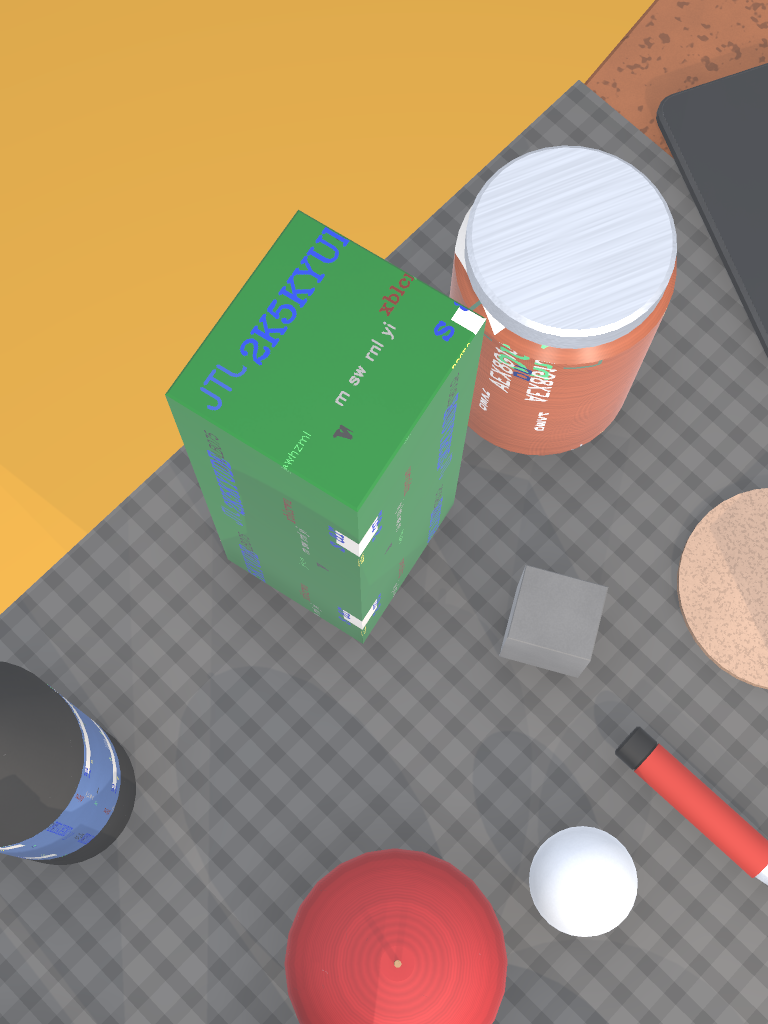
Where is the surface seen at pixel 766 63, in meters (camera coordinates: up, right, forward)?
(0.216, 0.184, 0.712)

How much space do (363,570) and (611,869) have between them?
0.160 meters

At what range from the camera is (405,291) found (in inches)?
18.24

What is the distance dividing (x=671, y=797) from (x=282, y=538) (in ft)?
0.658

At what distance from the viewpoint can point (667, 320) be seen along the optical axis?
682 millimetres

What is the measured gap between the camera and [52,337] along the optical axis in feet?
4.933

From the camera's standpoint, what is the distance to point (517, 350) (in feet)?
1.820

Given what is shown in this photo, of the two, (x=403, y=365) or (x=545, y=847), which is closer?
(x=403, y=365)

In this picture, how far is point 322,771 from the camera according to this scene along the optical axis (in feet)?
2.045

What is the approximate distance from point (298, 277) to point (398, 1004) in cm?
25.7

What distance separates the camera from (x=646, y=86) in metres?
0.717

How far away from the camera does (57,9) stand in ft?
5.287

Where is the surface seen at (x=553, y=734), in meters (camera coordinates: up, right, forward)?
(-0.094, 0.072, 0.628)

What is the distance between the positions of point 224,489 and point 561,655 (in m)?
0.164

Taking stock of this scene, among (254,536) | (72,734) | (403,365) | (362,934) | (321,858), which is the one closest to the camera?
(403,365)

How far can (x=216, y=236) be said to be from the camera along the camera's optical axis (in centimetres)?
153.6

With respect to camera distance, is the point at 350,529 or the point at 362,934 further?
the point at 362,934
